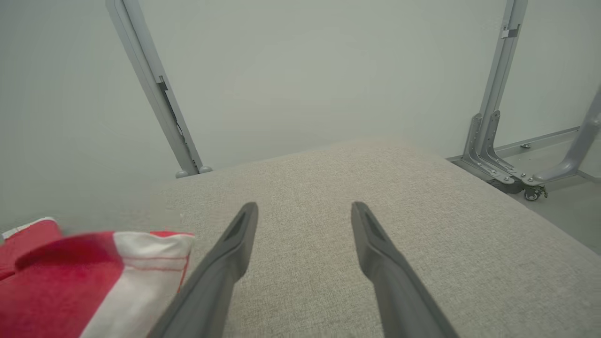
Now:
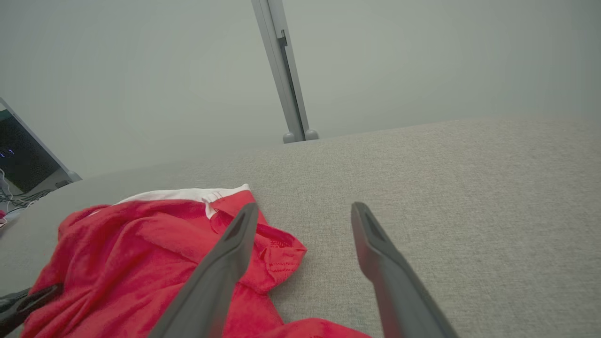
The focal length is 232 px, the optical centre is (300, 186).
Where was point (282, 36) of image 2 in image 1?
[161, 81]
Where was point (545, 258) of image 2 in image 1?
[338, 242]
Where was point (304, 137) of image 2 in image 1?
[199, 172]
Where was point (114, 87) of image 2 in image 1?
out of view
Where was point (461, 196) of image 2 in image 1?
[292, 207]
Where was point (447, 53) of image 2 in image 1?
[310, 97]
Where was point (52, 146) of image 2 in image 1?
out of view
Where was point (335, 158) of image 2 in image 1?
[202, 190]
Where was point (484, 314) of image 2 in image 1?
[287, 293]
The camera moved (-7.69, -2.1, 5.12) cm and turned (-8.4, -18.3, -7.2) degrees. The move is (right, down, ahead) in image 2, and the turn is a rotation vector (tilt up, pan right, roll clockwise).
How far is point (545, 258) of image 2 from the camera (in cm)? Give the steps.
Match in image 1: (338, 242)
Lens distortion: too large to triangulate
Estimated depth ≈ 16.3 cm
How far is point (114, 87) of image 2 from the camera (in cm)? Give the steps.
Match in image 1: out of view, so can't triangulate
Estimated depth ≈ 70.1 cm
